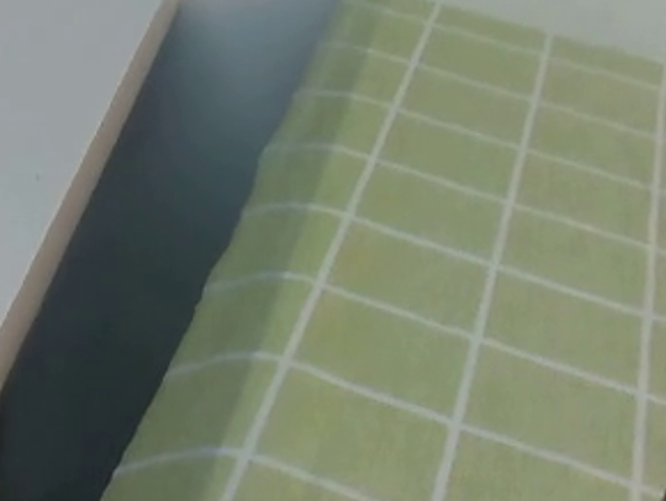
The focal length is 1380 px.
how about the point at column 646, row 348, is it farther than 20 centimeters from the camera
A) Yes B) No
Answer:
A
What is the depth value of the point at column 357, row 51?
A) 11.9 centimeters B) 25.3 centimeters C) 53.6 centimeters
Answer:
C
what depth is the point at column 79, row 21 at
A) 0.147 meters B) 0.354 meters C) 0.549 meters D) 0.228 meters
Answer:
C
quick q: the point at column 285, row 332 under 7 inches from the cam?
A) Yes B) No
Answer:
B
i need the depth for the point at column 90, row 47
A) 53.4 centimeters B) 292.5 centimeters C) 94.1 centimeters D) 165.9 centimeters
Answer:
A
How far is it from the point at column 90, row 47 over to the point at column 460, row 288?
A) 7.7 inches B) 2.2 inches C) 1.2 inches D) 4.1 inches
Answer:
A
